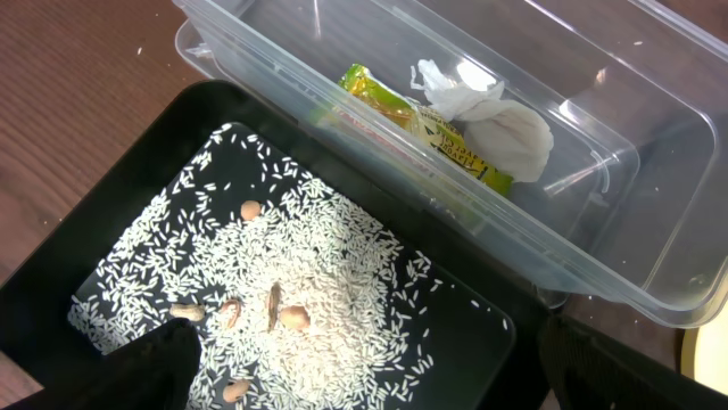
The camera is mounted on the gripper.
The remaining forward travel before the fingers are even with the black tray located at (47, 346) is 8.2 centimetres.
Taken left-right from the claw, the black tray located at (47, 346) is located 18.3 centimetres to the left.
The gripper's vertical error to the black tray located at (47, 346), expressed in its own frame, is 9.3 centimetres down.
